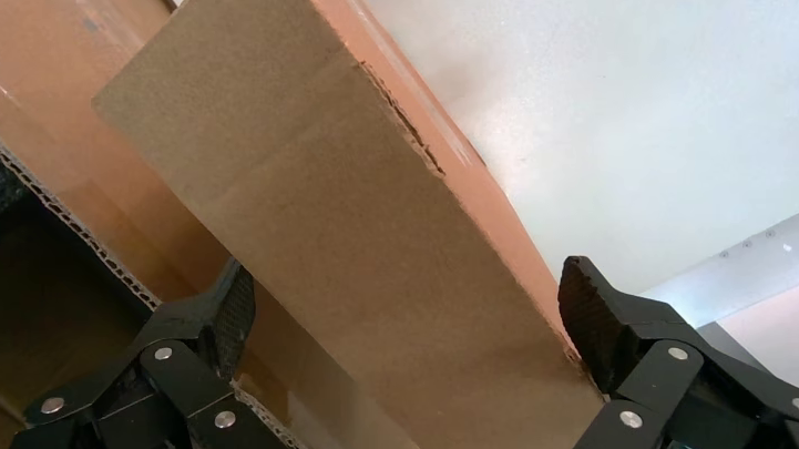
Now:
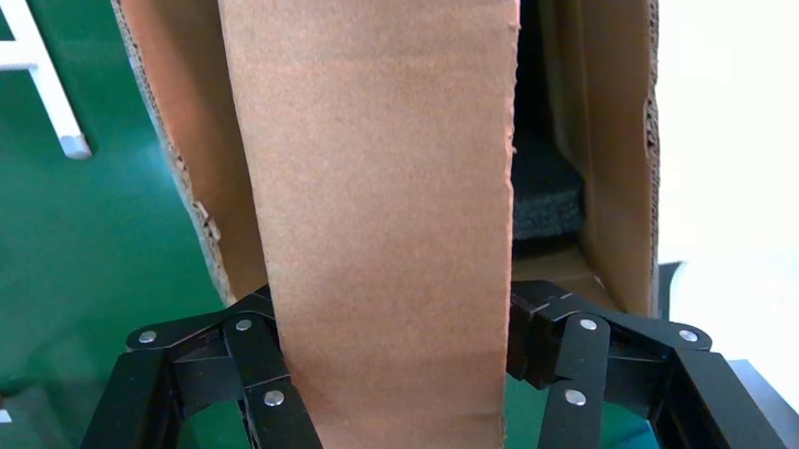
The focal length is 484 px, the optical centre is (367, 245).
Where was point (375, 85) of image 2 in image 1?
moved
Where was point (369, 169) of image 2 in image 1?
moved
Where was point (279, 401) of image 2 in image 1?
on the gripper
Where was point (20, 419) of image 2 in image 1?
out of view
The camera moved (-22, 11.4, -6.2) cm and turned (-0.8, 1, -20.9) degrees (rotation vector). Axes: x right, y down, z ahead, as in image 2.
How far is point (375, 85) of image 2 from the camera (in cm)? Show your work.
Match in image 1: it moved, so can't triangulate
Estimated depth ≈ 9.7 cm
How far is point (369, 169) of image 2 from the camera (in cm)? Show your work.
Match in image 1: it moved, so can't triangulate
Estimated depth ≈ 10.3 cm
